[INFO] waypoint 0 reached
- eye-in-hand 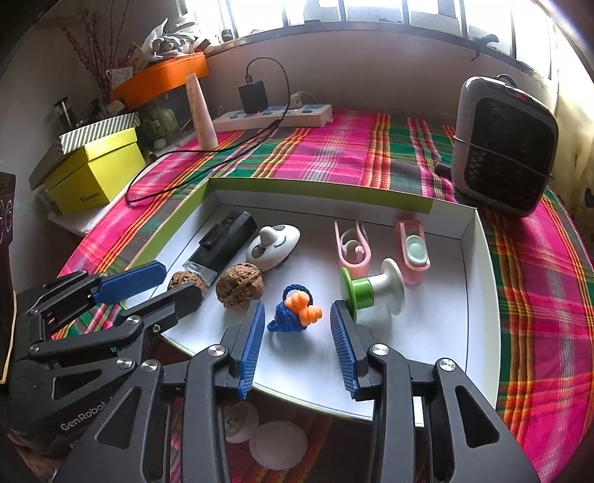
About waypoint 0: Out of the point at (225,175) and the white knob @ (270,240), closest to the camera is the white knob @ (270,240).
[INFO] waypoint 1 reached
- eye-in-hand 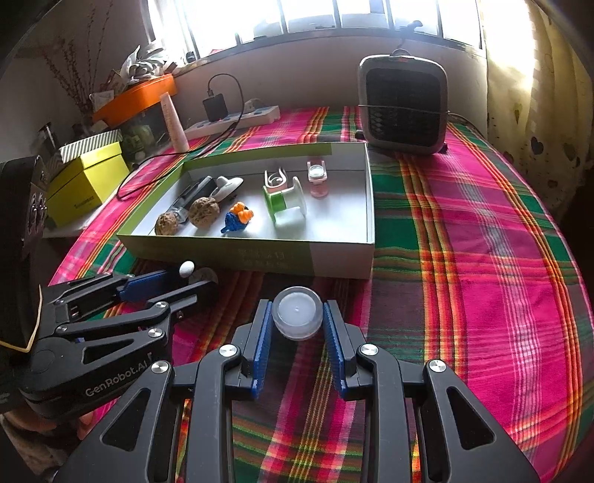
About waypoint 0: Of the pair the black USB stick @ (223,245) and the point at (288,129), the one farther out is the point at (288,129).
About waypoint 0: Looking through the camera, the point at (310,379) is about 0.11m away.
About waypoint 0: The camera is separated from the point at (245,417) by 0.09m.
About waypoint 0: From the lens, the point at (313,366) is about 0.12m away.
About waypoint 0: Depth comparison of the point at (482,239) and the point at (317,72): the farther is the point at (317,72).
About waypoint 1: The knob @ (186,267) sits 0.14m from the camera.
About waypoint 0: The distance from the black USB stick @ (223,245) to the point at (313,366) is 0.10m.
